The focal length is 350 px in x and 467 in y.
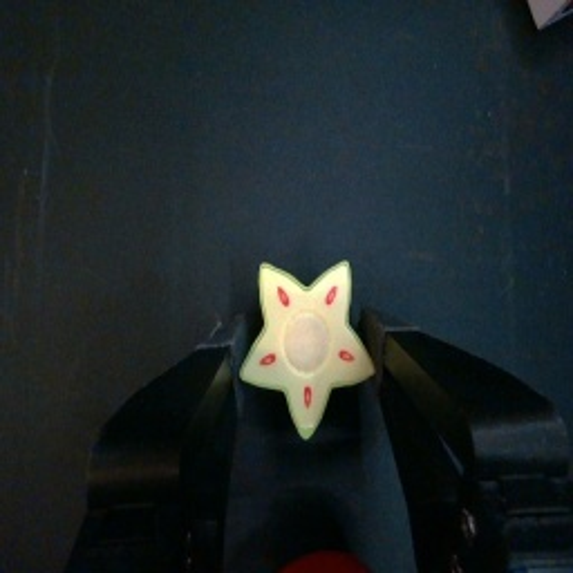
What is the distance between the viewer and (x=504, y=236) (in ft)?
0.53

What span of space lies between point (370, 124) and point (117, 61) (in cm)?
11.7

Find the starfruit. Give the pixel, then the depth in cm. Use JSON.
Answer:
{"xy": [310, 348], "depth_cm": 12.2}

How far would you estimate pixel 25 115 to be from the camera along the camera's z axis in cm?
15.0

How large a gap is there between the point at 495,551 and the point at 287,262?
0.347 feet

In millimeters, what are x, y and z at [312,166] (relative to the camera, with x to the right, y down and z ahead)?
(12, -41, 158)

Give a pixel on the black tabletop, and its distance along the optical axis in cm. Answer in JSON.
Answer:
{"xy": [135, 182], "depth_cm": 15.1}

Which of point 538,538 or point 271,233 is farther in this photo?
point 271,233

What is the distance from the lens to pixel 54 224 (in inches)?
5.77

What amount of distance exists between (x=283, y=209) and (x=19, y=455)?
12.9 centimetres

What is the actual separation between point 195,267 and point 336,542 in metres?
0.10

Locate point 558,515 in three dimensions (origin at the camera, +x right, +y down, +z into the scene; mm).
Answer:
(52, 32, 66)

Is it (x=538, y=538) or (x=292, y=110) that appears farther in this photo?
(x=292, y=110)

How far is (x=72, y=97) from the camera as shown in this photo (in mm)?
153

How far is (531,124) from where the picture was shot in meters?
0.17

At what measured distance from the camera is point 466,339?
0.15 m

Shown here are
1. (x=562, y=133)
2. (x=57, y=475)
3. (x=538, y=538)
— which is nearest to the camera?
(x=538, y=538)

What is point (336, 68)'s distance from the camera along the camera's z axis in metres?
0.16

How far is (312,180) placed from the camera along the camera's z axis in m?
0.16
